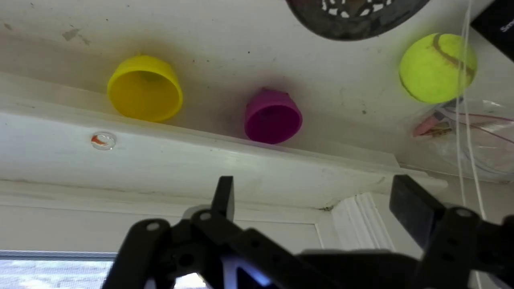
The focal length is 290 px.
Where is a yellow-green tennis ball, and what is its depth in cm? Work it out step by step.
Pixel: (439, 74)
Endpoints: (413, 43), (461, 91)
Size in pixels = √((461 - 413)² + (91 - 43)²) = 68 px
Actual size ≈ 6.0 cm
Depth = focal length × actual size / size in pixels = 290 × 6.0 / 68 = 25.6 cm
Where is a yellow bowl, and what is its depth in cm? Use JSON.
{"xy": [144, 88], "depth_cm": 26.7}
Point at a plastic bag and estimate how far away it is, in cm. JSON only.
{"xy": [481, 136], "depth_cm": 33.6}
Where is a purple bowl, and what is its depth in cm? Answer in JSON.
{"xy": [273, 116], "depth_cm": 32.2}
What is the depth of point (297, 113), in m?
0.294
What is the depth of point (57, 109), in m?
0.215
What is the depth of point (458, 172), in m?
0.507
